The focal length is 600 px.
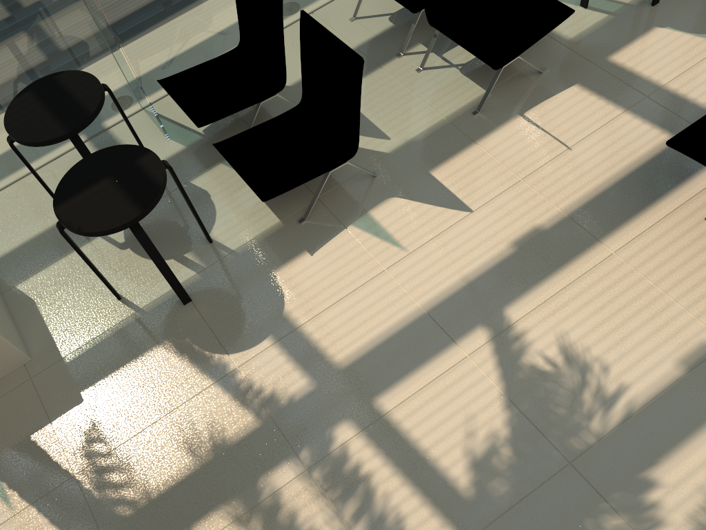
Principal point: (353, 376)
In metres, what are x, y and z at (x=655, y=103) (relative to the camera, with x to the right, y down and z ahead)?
(2.10, -1.90, 4.17)

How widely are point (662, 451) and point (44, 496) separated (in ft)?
11.3

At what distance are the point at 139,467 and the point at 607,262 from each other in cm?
304

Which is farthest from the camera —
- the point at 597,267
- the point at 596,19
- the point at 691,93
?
the point at 596,19

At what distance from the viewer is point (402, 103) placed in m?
4.56

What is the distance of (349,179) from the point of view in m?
4.29

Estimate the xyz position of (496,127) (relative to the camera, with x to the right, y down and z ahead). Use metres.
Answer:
(1.03, -1.78, 4.29)

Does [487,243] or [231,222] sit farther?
[231,222]

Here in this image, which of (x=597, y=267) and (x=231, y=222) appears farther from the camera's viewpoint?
(x=231, y=222)

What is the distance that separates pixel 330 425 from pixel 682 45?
12.5 feet

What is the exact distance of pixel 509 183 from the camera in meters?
4.04

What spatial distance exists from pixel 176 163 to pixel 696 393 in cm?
391

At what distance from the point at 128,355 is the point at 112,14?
2.57 metres

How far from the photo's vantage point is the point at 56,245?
4429 mm

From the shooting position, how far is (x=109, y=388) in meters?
3.78

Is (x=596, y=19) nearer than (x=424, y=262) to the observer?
No

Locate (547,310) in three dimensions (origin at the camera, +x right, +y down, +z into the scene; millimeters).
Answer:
(1153, -391, 3558)

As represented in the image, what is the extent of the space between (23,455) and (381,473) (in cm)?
219

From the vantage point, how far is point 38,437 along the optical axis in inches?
146

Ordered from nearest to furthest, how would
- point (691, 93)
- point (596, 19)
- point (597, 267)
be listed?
point (597, 267), point (691, 93), point (596, 19)

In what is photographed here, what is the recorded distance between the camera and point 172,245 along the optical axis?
425 cm

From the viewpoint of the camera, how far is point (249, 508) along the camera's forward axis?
10.8ft

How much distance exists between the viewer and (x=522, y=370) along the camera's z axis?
3405 millimetres
